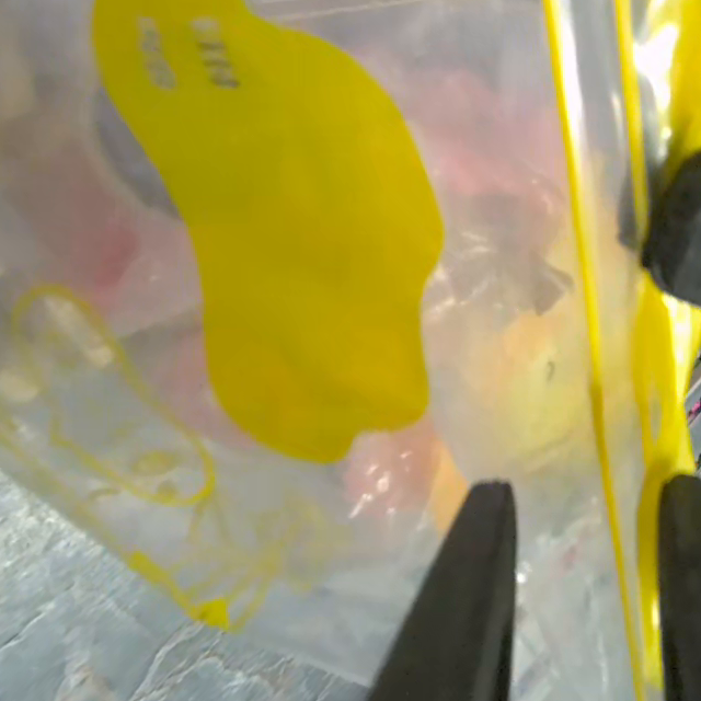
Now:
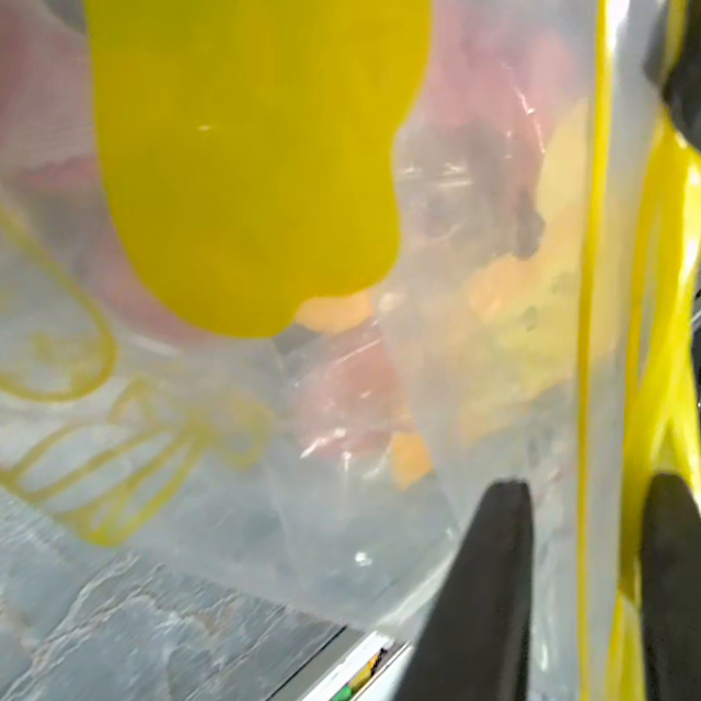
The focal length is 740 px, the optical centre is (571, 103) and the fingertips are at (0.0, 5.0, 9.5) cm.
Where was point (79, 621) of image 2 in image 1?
[156, 683]
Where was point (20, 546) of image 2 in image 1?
[101, 614]
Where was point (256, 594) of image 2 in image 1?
[313, 652]
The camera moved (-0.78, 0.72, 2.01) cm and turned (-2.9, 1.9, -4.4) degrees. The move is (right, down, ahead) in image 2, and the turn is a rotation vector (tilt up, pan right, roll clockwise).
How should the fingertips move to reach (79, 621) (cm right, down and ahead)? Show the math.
Same point in image 1: (156, 683)
Lens distortion: small
Without the rotation = (156, 683) rotated by (2.9, -1.9, 4.4) degrees = (98, 602)
Parallax in x = 98 − 79 = 19 px
Pixels from centre = 98 − 571 = -473 px
Depth = (focal length × move right − pixels from centre × move ahead) / parallax = (740 × (-0.78) − (-473) × 2.01) / 19 = (-577.2 − (-950.73)) / 19 = 373.53 / 19 = 19.7 cm
Right of the camera ≈ -13.2 cm
Down from the camera ≈ 13.0 cm
From the fingertips = (right, down, depth) − fingertips = (-13.2, 13.0, 19.7) − (0.0, 5.0, 9.5) = (-13.2, 8.0, 10.2) cm
Between the fingers? no
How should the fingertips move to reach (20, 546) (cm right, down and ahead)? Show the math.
Same point in image 1: (101, 614)
Lens distortion: small
Without the rotation = (101, 614) rotated by (2.9, -1.9, 4.4) degrees = (45, 534)
Parallax in x = 45 − 20 = 25 px
Pixels from centre = 45 − 571 = -526 px
Depth = (focal length × move right − pixels from centre × move ahead) / parallax = (740 × (-0.78) − (-526) × 2.01) / 25 = (-577.2 − (-1057.26)) / 25 = 480.06 / 25 = 19.2 cm
Right of the camera ≈ -14.3 cm
Down from the camera ≈ 10.7 cm
From the fingertips = (right, down, depth) − fingertips = (-14.3, 10.7, 19.2) − (0.0, 5.0, 9.5) = (-14.3, 5.7, 9.7) cm
Between the fingers? no
